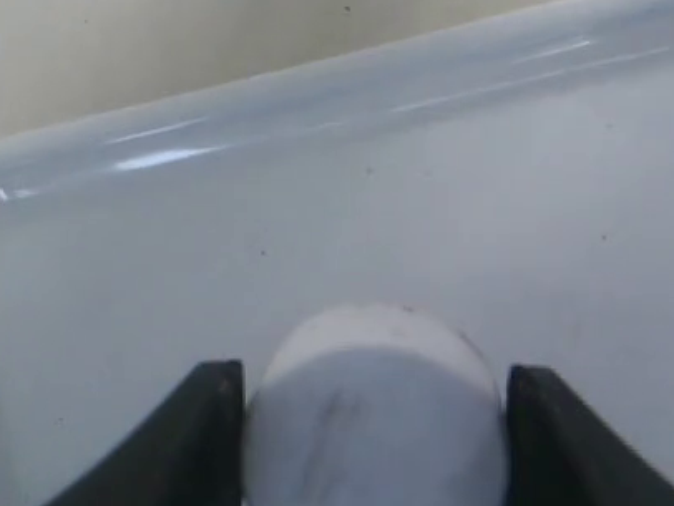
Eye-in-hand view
What is the depth value of pixel (379, 193)?
Approx. 7.7 inches
Is pixel (331, 364) more remote from the camera than pixel (449, 184)? Write 1 for yes and 0 for no.
0
Roughly how far is pixel (331, 364) from pixel (427, 291) in the actual scene?
Approx. 3.5 inches
the camera and pixel (35, 24) more than 10 inches apart? Write 1 for yes and 0 for no.
0
From where this photo was taken, how far away is pixel (80, 432)?
Approx. 8.0 inches
Can you measure pixel (35, 24) to pixel (379, 193)?
Approx. 3.9 inches
